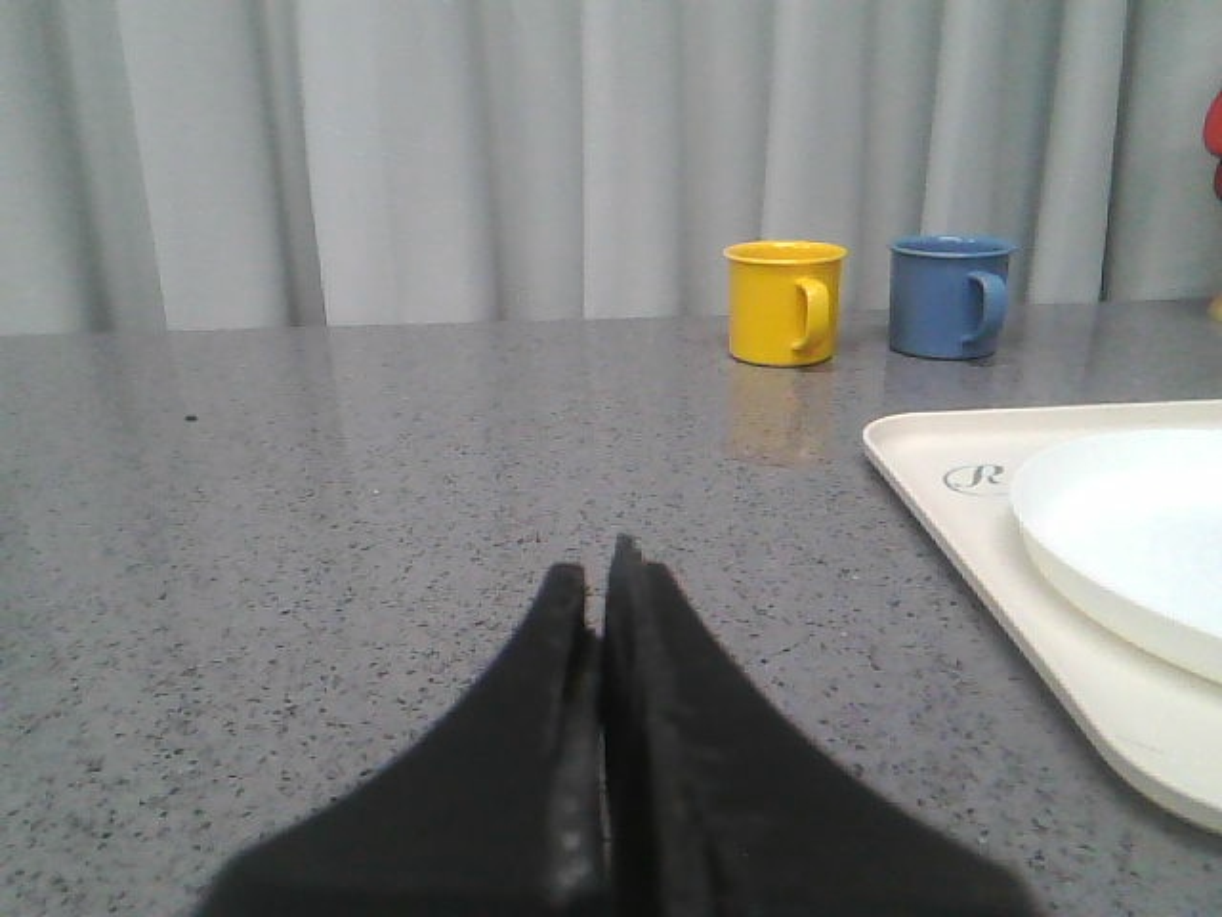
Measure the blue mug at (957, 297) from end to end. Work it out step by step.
True span ≈ 7.2 cm
Endpoints: (890, 297), (1007, 297)
Span in the image = 1007 − 890 = 117 px
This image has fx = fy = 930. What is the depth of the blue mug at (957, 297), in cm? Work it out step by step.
Depth = focal length × true span / span in the image = 930 × 7.2 / 117 = 57.2 cm
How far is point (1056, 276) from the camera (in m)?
0.73
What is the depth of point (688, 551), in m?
0.35
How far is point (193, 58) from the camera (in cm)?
65.5
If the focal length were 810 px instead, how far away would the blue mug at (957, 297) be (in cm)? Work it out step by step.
Depth = focal length × true span / span in the image = 810 × 7.2 / 117 = 49.8 cm
